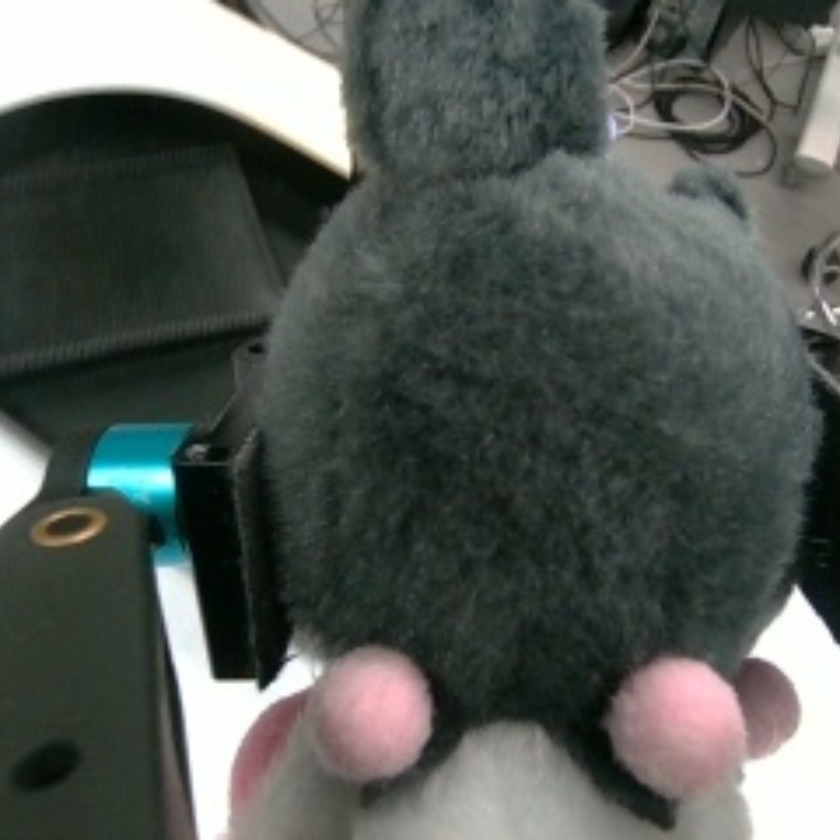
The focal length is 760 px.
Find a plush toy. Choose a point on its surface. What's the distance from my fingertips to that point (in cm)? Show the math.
Where the fingertips would meet: at (534, 463), depth ≈ 11.2 cm
Plush toy: at (540, 411), depth ≈ 6.5 cm
Ahead = object depth - fingertip depth = 6.5 - 11.2 = -4.7 cm
Right of the fingertips ≈ -0.3 cm
Down from the fingertips ≈ -0.7 cm
Total distance = √(ahead² + right² + down²) = √((-4.7)² + (-0.3)² + (-0.7)²) = 4.8 cm
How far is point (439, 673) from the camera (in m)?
0.07
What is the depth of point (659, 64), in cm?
146.0
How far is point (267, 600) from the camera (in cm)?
8.3
